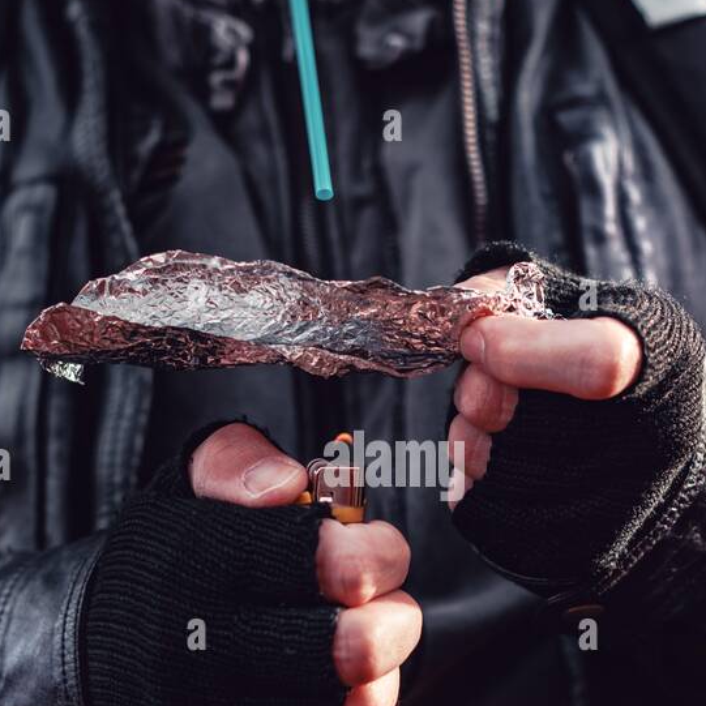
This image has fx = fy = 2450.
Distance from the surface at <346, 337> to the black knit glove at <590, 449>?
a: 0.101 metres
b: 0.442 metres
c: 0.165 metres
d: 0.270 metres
a: 0.101 metres
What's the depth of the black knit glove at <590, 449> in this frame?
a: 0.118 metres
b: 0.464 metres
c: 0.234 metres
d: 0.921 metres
d: 0.921 metres
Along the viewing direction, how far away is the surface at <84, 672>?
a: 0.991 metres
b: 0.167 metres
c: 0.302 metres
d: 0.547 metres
a: 0.991 metres
